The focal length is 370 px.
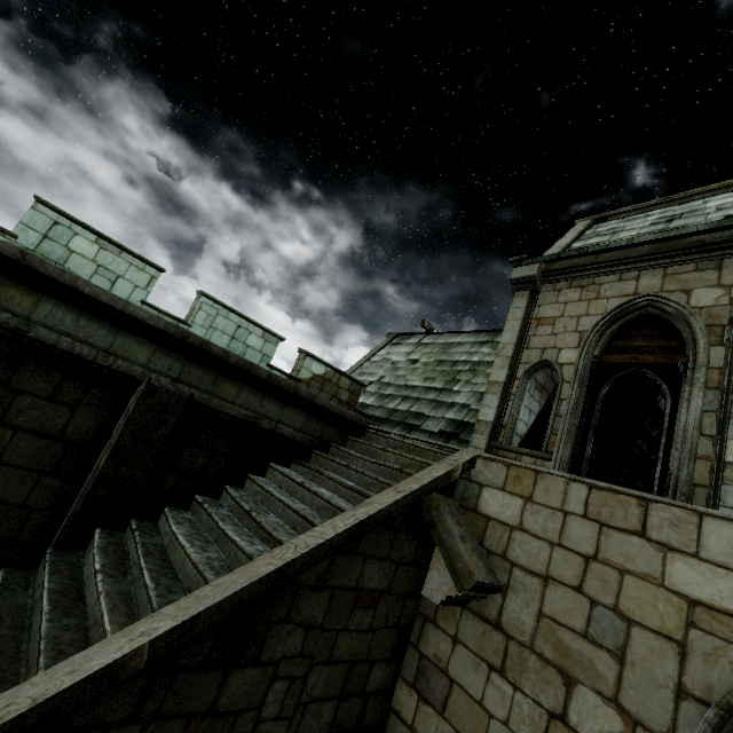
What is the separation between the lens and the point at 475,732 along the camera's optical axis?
371cm

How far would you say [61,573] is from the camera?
3.80m

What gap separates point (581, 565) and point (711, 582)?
0.98 meters

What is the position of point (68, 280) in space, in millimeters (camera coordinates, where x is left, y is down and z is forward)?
(3339, -968, 4102)

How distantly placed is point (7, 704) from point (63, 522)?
8.50 feet

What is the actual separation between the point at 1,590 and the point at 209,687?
2.37m

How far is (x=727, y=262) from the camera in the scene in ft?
19.5

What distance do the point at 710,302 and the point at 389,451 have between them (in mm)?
5655

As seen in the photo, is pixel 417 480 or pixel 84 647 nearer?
pixel 84 647

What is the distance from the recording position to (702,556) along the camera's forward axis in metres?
3.13

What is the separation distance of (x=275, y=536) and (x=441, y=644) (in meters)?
2.38

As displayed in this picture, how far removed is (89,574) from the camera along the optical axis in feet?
12.4

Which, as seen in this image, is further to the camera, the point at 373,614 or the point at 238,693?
the point at 373,614

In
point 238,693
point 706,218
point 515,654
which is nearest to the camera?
point 238,693

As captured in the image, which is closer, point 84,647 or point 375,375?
point 84,647

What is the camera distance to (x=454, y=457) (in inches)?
197

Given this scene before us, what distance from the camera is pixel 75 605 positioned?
3.40 metres

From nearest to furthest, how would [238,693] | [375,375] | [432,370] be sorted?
[238,693], [432,370], [375,375]

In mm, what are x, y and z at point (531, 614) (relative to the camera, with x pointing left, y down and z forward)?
(-1721, 2578, 3811)

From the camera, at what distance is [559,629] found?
3.60 m

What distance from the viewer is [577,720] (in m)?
3.23

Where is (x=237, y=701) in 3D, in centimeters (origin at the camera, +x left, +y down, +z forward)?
(114, 296, 324)

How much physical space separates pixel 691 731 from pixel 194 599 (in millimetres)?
3950
